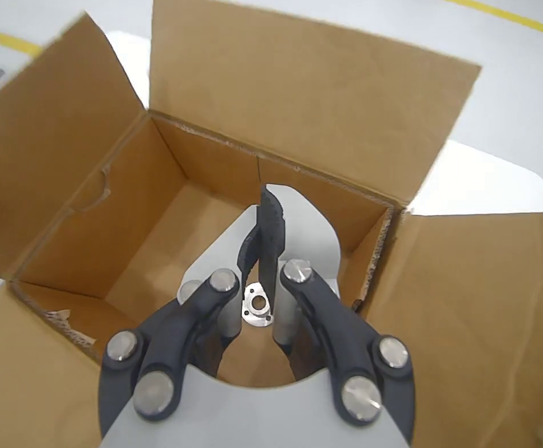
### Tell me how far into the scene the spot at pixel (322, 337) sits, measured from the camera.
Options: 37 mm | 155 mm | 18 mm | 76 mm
76 mm

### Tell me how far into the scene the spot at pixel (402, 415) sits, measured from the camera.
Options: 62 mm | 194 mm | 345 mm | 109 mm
62 mm

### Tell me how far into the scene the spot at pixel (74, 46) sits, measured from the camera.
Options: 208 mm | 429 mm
208 mm

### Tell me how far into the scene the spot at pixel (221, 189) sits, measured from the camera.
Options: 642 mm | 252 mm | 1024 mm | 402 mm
402 mm

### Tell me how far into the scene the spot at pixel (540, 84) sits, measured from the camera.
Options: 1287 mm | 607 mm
1287 mm

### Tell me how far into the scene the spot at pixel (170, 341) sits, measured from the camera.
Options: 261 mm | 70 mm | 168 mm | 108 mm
70 mm

